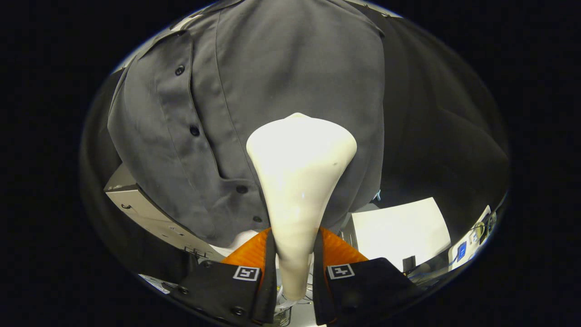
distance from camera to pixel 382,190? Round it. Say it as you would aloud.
forty-five inches
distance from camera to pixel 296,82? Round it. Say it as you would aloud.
six inches
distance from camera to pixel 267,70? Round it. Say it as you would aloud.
five inches
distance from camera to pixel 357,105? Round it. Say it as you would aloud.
six inches
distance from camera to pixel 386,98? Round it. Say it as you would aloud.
twenty-eight inches
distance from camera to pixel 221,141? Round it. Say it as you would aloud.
seven inches
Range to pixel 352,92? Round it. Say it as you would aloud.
six inches
